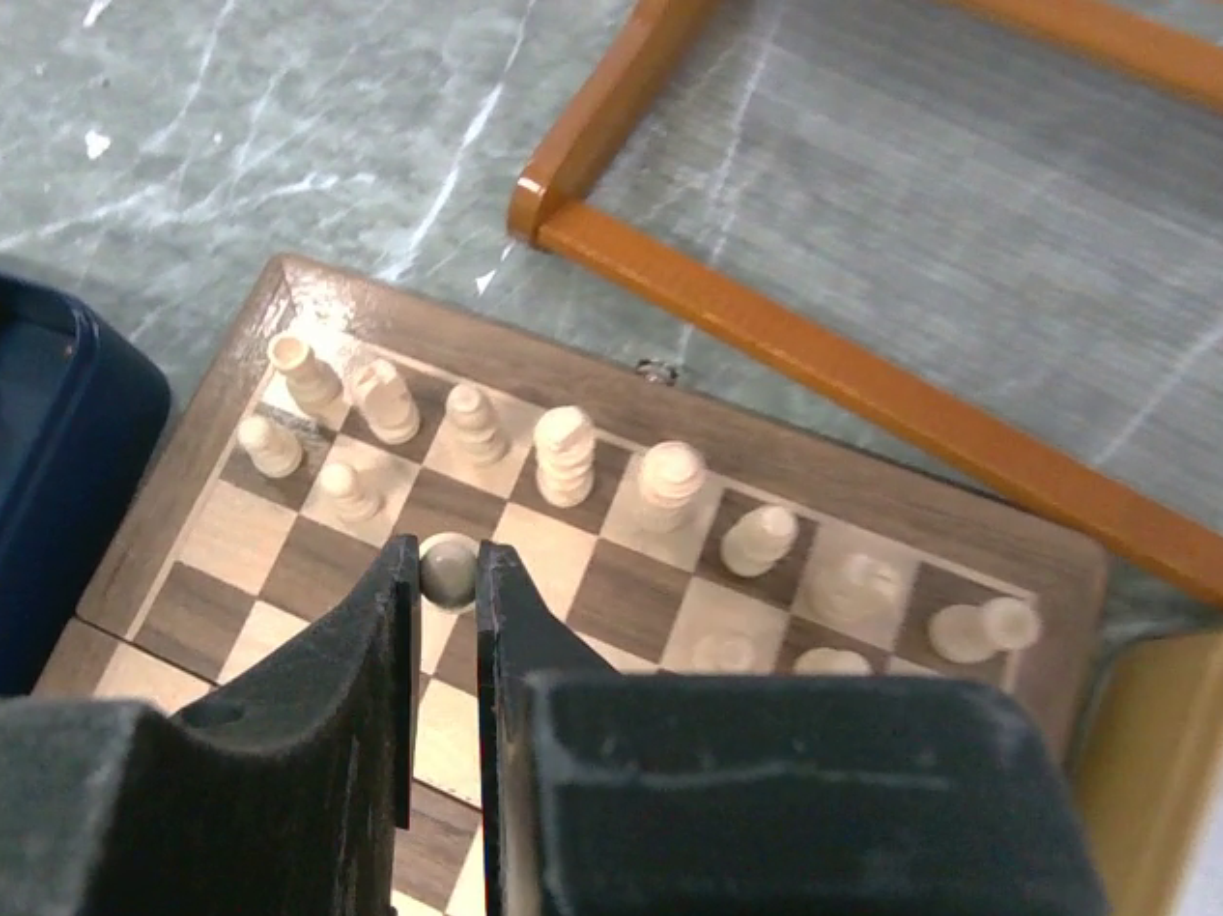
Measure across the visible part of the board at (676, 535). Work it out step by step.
Physical span ≈ 29.9 cm
Edges: (152, 473), (1102, 586)
Span in the image = √((1102 − 152)² + (586 − 473)²) = 957 px
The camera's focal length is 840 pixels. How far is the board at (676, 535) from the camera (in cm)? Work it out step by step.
Depth = focal length × physical span ÷ span in the image = 840 × 29.9 ÷ 957 = 26.2 cm
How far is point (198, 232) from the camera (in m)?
0.337
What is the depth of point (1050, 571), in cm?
24.8
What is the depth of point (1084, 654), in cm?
24.1
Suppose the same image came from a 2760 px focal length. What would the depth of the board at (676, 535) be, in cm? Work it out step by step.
Depth = focal length × physical span ÷ span in the image = 2760 × 29.9 ÷ 957 = 86.2 cm
